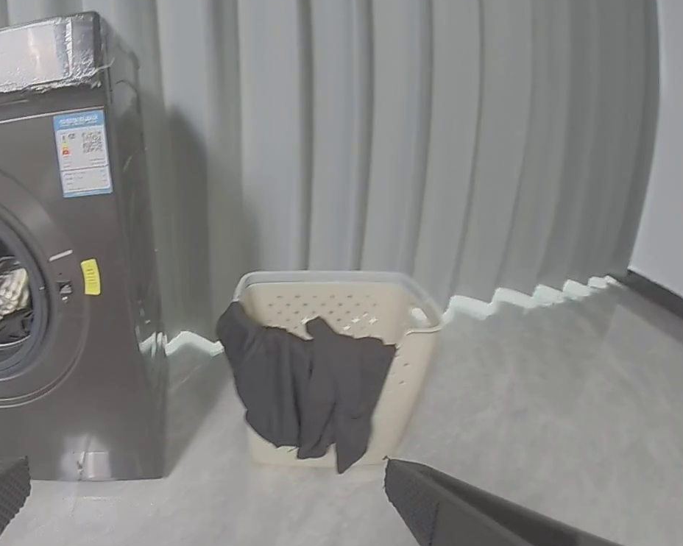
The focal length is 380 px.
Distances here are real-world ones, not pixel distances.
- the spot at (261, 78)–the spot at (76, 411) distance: 93 cm
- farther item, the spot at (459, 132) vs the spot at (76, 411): The spot at (459, 132)
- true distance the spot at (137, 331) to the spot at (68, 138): 31 cm
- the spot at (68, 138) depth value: 38 cm
